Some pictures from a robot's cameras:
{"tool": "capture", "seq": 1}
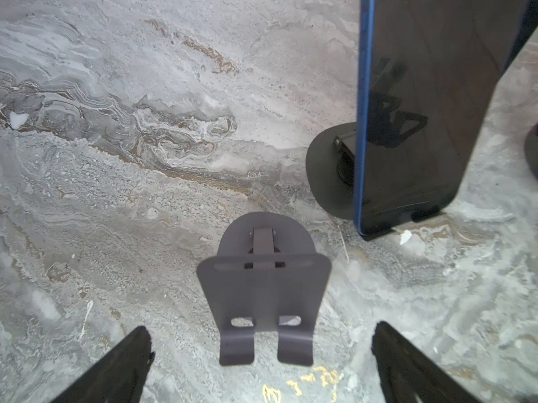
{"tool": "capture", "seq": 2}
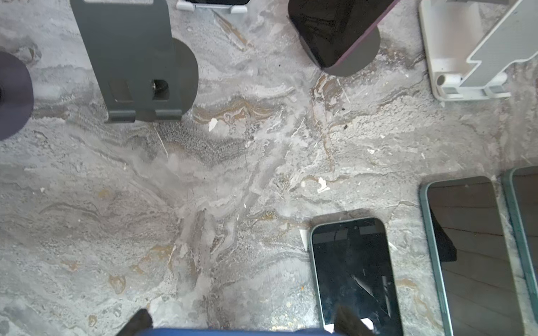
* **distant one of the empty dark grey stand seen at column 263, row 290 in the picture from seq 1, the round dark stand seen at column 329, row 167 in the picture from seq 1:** The round dark stand
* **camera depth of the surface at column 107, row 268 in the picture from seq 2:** 186 mm
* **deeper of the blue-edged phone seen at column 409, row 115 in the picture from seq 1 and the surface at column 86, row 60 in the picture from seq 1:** The surface at column 86, row 60 in the picture from seq 1
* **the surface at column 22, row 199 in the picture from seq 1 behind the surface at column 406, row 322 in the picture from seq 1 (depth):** 32 mm
